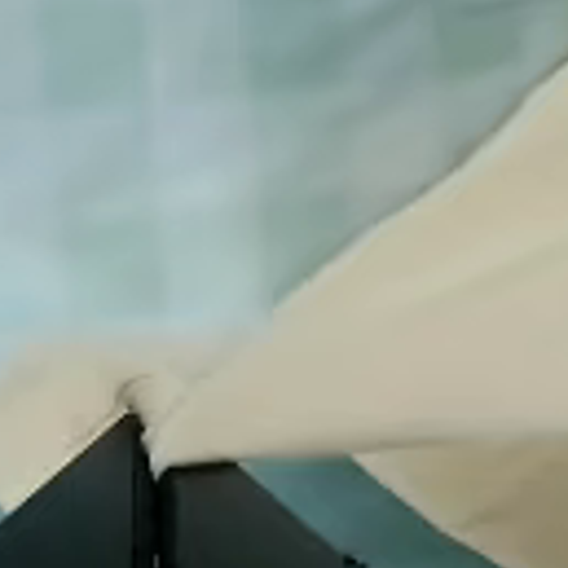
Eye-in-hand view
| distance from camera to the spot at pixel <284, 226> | 419 mm |
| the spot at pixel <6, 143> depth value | 385 mm |
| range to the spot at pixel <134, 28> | 395 mm |
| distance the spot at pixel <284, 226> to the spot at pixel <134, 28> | 96 mm |
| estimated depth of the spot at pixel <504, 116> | 443 mm |
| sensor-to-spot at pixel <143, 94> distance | 398 mm |
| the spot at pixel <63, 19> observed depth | 387 mm |
